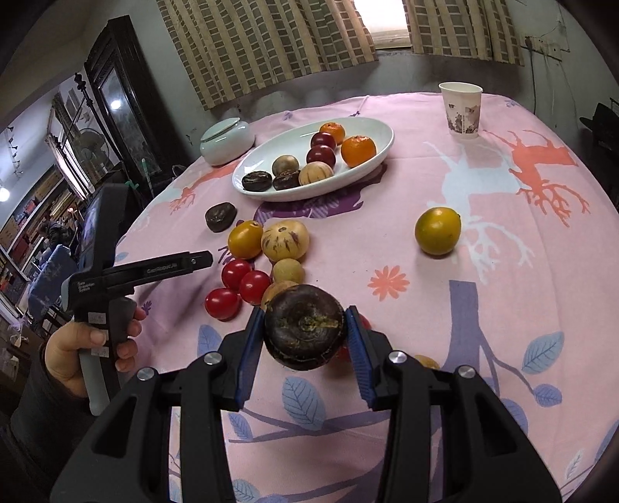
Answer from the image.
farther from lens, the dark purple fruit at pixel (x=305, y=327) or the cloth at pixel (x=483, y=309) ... The cloth.
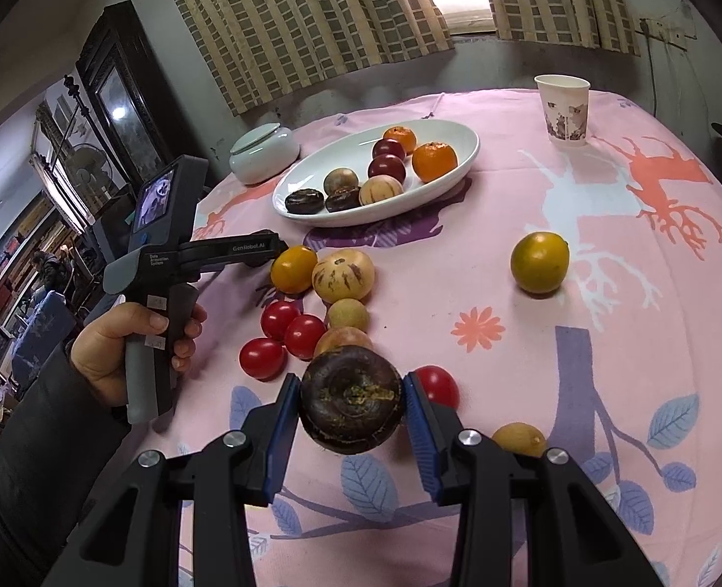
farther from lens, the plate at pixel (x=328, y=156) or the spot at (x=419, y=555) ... The plate at pixel (x=328, y=156).
